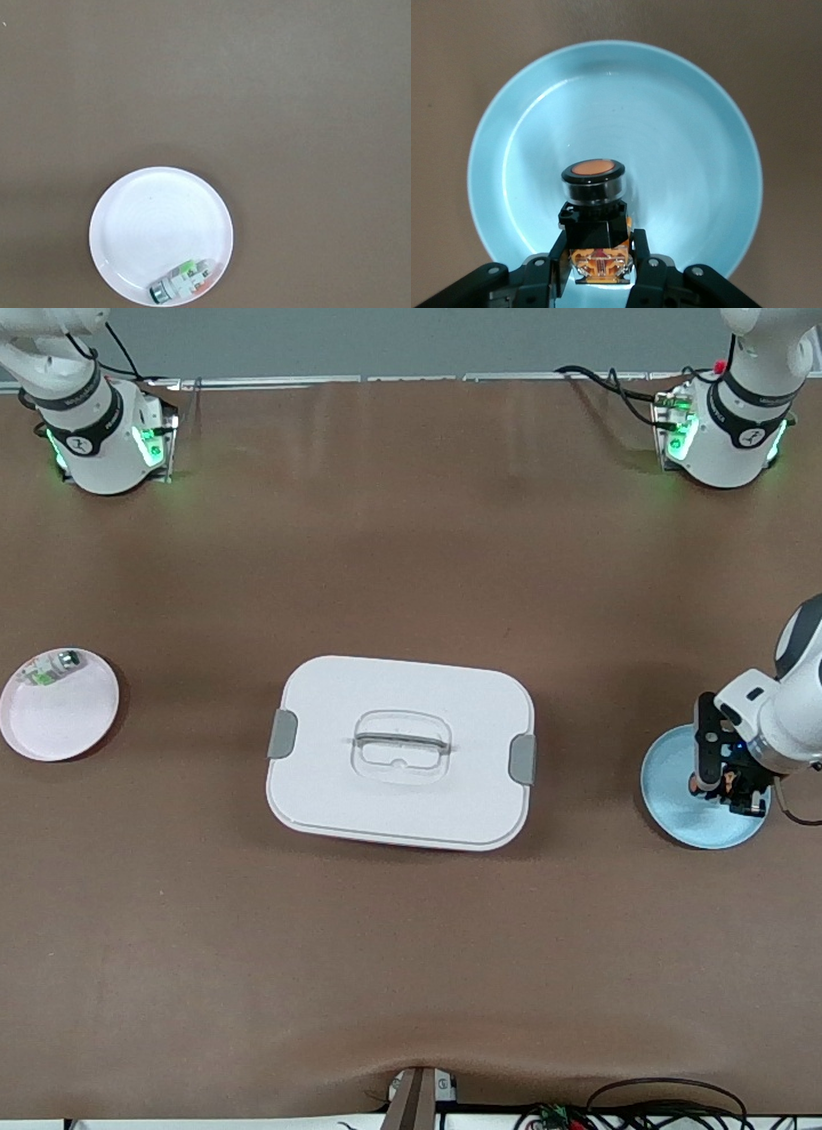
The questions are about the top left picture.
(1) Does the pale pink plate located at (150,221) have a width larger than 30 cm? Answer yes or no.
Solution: No.
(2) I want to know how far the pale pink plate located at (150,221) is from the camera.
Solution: 62.7 cm.
